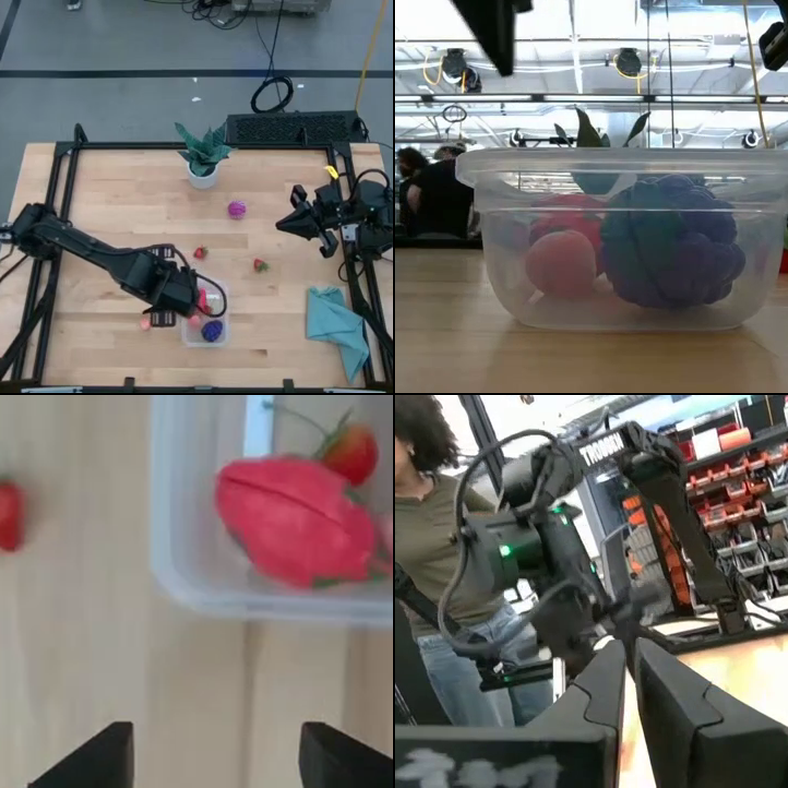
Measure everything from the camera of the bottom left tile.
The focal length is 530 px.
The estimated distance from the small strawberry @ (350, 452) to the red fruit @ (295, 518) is 4 centimetres.
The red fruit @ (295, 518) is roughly 6 centimetres across.
